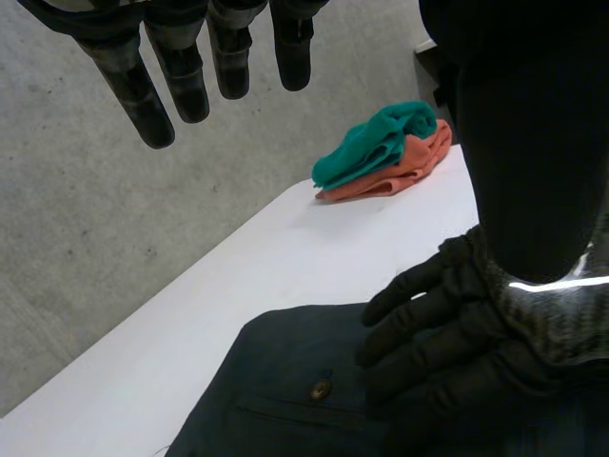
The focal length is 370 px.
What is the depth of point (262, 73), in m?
0.961
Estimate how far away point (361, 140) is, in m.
0.598
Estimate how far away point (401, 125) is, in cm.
58.1
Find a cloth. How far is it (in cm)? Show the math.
Pixel: (371, 147)
Edges: (315, 183), (431, 108)
Size in the image = √((431 − 315)² + (183 − 108)²) = 138 px
Real size ≈ 23.6 cm
Depth = focal length × real size / size in the image = 370 × 23.6 / 138 = 63.3 cm
